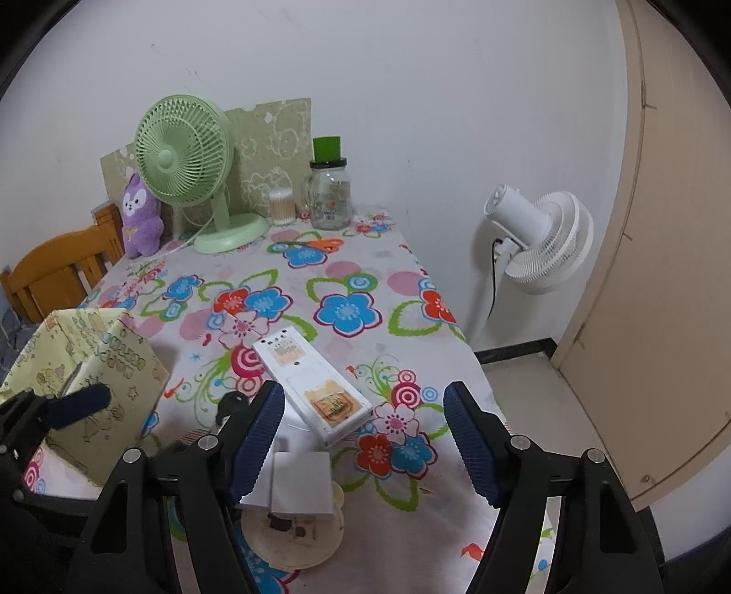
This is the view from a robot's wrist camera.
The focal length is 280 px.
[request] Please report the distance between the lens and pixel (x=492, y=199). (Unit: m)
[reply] 0.590 m
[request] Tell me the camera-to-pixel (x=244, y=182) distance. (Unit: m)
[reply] 0.577 m
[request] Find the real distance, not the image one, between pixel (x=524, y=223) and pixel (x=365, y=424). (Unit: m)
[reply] 0.571 m
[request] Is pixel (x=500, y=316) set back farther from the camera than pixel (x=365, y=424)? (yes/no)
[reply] Yes
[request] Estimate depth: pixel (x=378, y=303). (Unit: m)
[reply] 0.355 m
